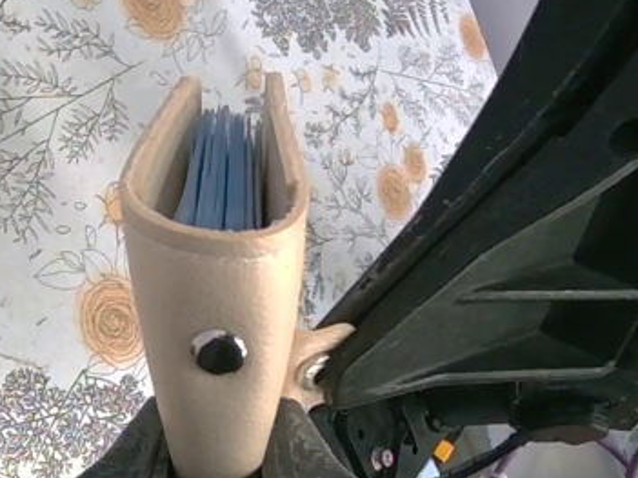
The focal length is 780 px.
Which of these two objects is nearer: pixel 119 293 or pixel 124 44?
pixel 119 293

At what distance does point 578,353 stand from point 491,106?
0.216ft

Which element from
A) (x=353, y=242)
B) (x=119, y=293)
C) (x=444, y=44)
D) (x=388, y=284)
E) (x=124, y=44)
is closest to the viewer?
(x=388, y=284)

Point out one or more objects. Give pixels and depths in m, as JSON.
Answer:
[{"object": "beige leather-look folding wallet", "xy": [213, 246], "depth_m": 0.088}]

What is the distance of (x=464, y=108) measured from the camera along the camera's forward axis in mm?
666

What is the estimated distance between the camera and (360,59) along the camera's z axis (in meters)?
0.557

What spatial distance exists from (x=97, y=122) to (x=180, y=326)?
0.955ft

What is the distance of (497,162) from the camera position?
17.3cm

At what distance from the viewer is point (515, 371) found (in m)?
0.190

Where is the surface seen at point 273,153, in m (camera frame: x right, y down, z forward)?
(-0.007, -0.012, 0.116)

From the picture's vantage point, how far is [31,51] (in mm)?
344

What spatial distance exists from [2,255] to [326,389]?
19.5 cm

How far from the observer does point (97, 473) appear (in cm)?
9.6

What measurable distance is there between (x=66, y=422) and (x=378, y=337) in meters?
0.199

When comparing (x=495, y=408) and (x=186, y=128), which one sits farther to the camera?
(x=495, y=408)

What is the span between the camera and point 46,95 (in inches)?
13.55

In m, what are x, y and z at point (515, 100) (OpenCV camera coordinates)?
(0.042, -0.029, 0.178)

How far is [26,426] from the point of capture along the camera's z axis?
300 mm
